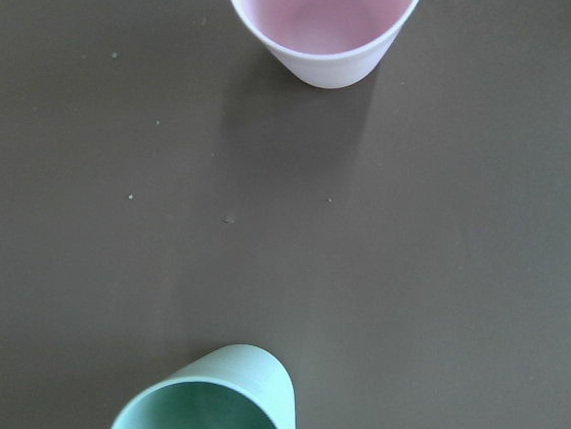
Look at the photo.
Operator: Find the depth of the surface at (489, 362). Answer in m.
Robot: 0.245
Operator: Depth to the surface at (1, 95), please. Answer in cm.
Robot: 28.1
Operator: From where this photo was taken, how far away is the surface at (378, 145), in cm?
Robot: 25.2
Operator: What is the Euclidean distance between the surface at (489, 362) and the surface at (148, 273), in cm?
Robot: 19.1
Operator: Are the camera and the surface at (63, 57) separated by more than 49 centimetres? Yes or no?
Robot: No
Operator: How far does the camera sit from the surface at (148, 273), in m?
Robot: 0.269
